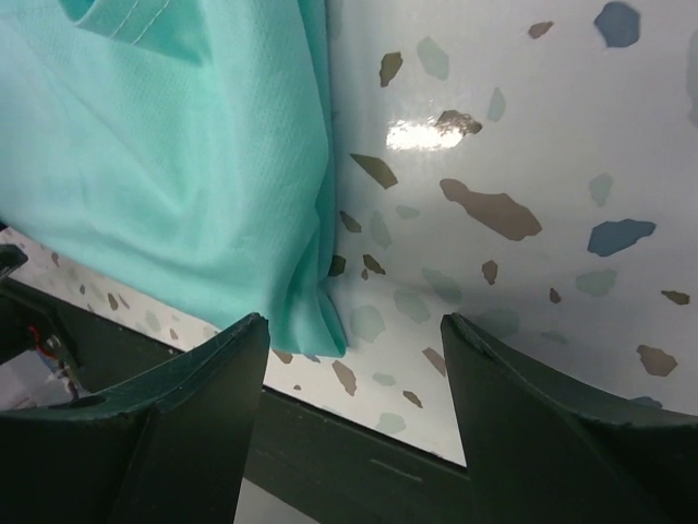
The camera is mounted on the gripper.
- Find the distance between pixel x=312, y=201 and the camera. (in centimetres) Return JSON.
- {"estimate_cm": 13.8}
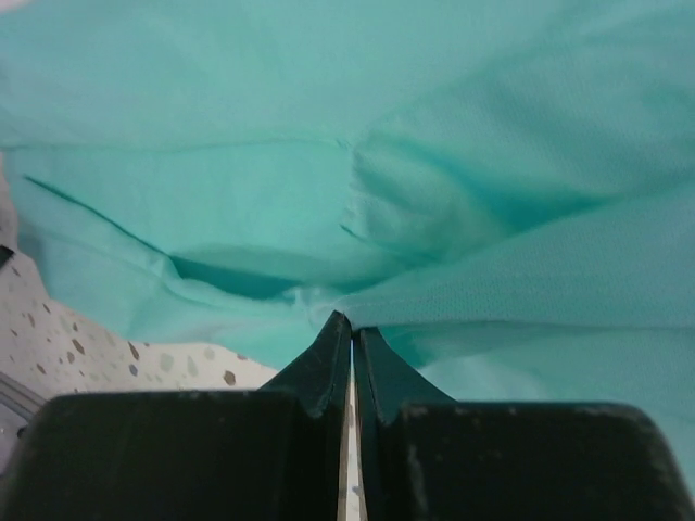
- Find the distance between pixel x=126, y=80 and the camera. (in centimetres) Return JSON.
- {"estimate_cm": 27.9}
